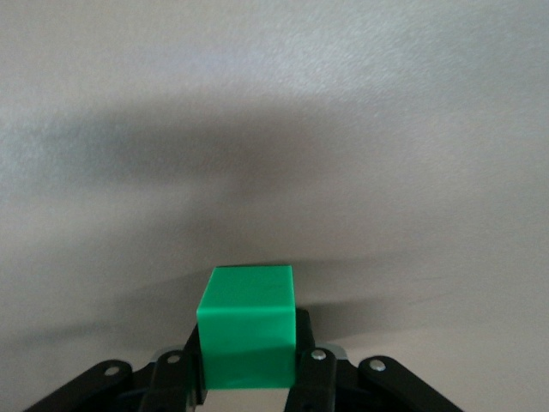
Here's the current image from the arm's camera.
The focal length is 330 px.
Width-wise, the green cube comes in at 3.4 cm.
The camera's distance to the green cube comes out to 11.7 cm.
